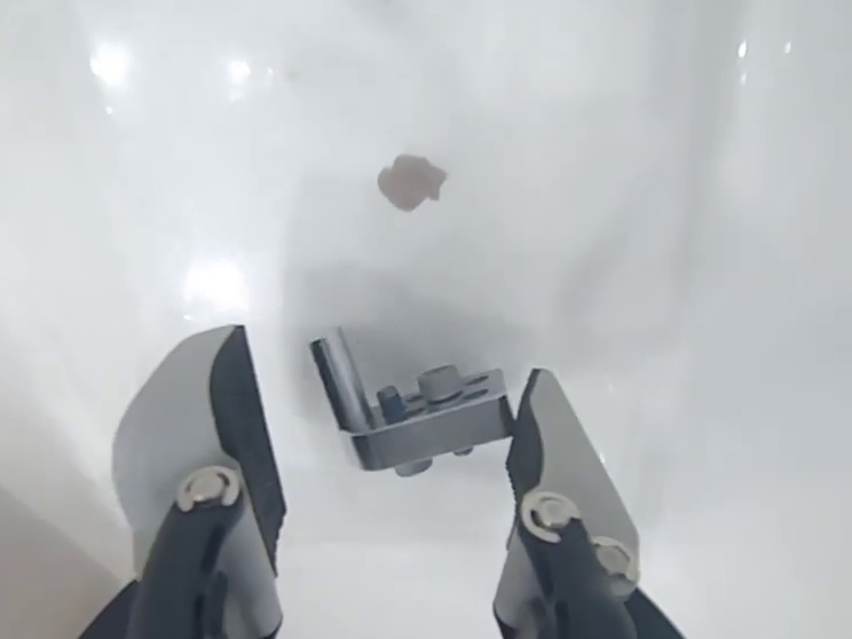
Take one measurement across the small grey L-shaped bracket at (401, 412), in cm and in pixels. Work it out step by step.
Physical size ≈ 4.1 cm
Edge pixels: (325, 393), (505, 438)
Size in the image = √((505 − 325)² + (438 − 393)²) = 186 px
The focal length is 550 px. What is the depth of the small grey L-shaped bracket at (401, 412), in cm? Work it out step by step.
Distance = focal length × physical size ÷ size in the image = 550 × 4.1 ÷ 186 = 12.1 cm
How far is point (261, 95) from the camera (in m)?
0.106
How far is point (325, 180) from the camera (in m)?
0.113
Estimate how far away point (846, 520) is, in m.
0.150
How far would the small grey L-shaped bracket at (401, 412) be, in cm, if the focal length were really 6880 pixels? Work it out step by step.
Distance = focal length × physical size ÷ size in the image = 6880 × 4.1 ÷ 186 = 151.7 cm
